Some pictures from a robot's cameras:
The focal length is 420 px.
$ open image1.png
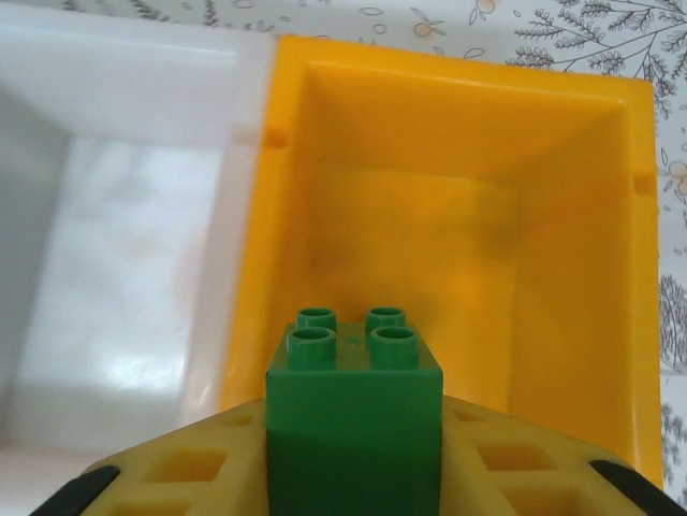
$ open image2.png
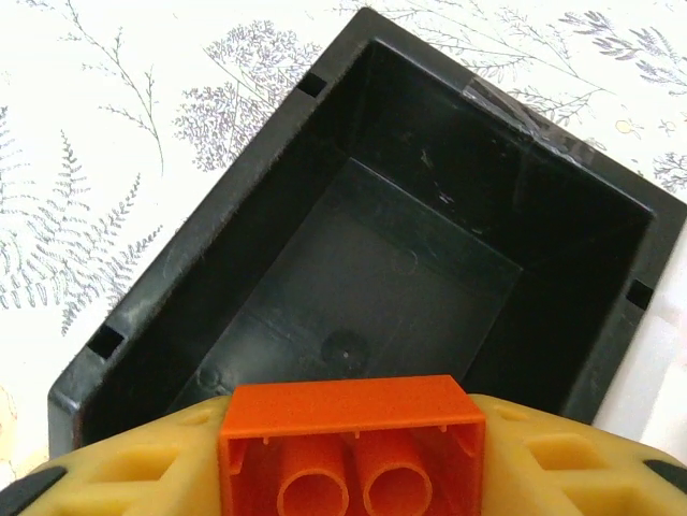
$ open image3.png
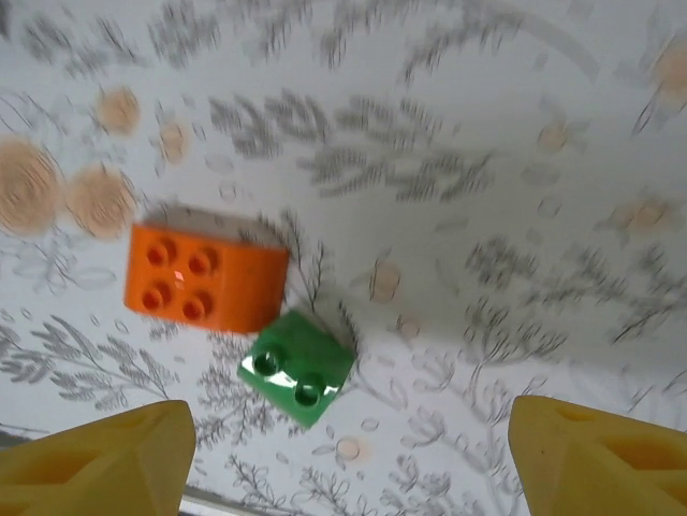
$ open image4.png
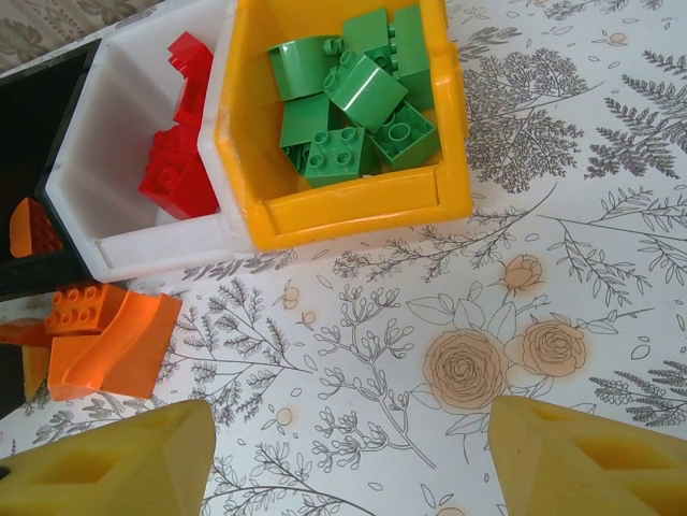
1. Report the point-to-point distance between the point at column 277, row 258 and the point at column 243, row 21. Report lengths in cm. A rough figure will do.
15
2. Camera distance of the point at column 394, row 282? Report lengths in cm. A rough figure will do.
23
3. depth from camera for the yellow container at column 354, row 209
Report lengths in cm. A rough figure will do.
22
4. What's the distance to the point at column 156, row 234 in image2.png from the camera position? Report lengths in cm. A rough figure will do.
19
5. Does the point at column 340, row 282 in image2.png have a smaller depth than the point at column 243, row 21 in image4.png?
yes
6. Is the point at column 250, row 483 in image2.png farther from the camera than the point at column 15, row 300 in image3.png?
no
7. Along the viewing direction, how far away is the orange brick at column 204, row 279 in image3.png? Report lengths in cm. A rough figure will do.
15
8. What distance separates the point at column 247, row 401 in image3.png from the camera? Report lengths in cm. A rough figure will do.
17
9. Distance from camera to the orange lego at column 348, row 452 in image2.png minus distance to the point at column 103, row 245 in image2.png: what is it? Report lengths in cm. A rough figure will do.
-10
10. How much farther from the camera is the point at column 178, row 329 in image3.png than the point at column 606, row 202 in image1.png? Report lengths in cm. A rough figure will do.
3
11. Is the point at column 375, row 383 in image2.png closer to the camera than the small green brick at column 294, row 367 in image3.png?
yes
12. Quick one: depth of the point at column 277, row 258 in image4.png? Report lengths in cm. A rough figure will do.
27
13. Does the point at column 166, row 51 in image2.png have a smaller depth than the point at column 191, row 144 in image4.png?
yes
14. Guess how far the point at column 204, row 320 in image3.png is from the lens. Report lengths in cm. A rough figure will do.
15
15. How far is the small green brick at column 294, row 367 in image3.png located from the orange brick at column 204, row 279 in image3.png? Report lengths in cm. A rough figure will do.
5
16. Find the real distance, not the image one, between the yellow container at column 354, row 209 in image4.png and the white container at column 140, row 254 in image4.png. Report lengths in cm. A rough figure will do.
14
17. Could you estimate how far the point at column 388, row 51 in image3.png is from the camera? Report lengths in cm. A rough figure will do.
15
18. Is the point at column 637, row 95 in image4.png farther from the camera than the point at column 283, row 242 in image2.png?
yes
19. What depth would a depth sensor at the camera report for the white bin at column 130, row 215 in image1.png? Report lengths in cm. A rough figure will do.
20
